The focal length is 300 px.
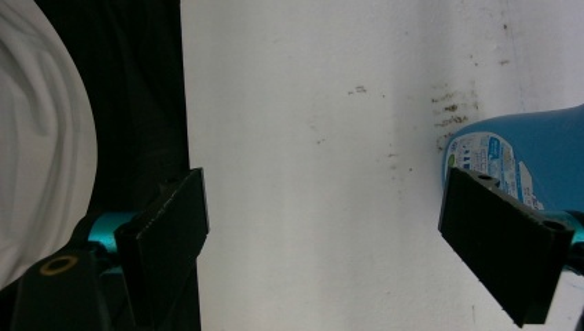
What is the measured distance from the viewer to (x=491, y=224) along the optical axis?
0.080 metres

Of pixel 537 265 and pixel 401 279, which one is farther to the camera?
pixel 401 279

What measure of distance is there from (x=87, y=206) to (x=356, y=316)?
0.260 m

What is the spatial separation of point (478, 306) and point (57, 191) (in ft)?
1.207

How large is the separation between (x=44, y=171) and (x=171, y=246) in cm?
22.5

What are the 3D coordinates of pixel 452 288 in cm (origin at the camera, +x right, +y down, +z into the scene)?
(13.8, 10.6, 25.6)

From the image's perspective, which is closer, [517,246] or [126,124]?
[517,246]

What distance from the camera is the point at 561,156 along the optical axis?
0.138m

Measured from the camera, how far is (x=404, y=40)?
0.271 m

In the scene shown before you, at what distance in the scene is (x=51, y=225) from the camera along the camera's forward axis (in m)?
0.248

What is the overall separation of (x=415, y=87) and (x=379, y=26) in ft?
0.214

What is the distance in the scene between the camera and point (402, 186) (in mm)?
264

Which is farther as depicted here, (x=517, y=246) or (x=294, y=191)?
(x=294, y=191)

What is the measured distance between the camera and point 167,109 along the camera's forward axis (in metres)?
0.290

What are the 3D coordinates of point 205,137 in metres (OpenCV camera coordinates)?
(-0.081, -0.026, 0.284)

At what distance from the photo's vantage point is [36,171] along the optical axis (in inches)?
9.02

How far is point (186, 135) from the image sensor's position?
0.291 m
